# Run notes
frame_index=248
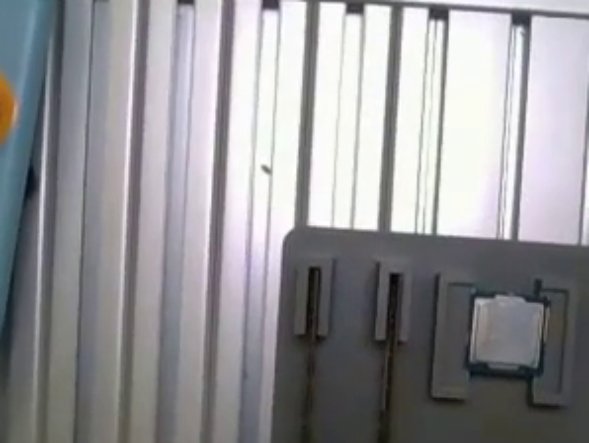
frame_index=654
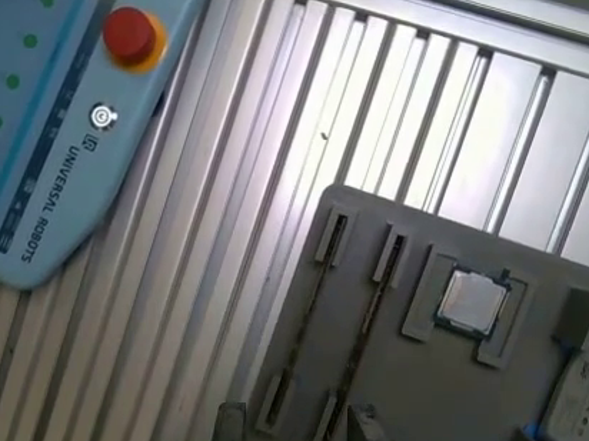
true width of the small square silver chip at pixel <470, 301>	0.034 m
